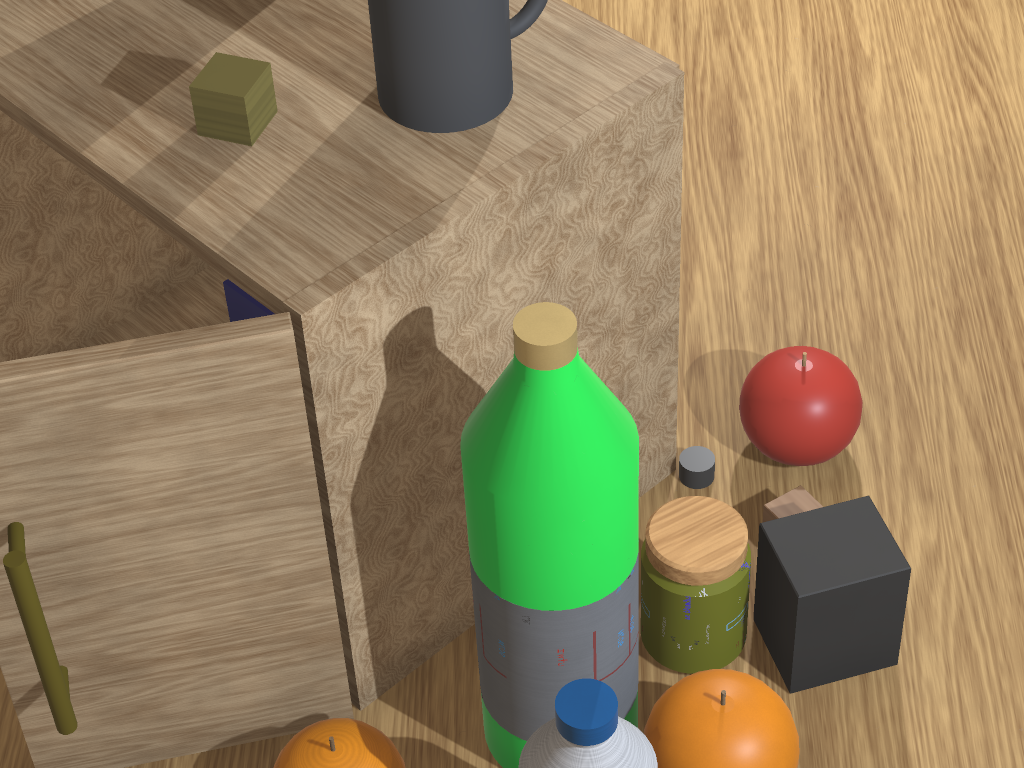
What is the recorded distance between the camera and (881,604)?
45.67 inches

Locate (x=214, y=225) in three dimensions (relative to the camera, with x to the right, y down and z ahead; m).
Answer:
(-0.148, -0.079, 1.033)

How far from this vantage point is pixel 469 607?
122.7 centimetres

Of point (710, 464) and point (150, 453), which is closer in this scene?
point (150, 453)

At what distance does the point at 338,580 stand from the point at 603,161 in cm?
26.5

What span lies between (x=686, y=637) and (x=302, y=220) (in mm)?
336

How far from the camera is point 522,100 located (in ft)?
3.596

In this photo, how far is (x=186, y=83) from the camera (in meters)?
1.119

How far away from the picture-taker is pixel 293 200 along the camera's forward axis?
3.425 ft

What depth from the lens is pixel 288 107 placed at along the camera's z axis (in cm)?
110.0

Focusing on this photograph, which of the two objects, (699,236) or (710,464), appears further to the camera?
(699,236)

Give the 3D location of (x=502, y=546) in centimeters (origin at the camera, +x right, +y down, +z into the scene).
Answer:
(-0.5, 8.0, 102.3)

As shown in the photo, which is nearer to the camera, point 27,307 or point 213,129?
point 213,129

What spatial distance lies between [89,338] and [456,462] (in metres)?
0.384

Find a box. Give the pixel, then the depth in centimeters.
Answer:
[830,593], 113.9 centimeters

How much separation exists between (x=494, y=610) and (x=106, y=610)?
20.2 cm

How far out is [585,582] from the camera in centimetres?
103.5

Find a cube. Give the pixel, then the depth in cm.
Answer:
[233, 99], 105.9 cm

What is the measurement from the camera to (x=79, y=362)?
965 mm
